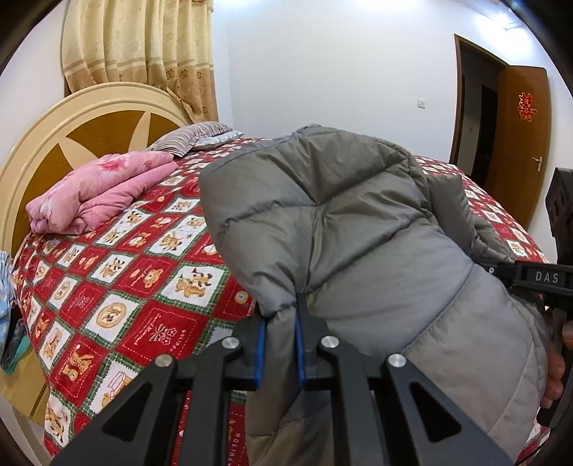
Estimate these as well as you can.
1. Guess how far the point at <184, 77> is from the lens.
1.2 meters
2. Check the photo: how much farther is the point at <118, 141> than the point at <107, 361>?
0.7 meters
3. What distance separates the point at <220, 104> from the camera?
1.9 meters
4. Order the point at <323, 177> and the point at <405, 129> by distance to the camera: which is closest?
The point at <323, 177>
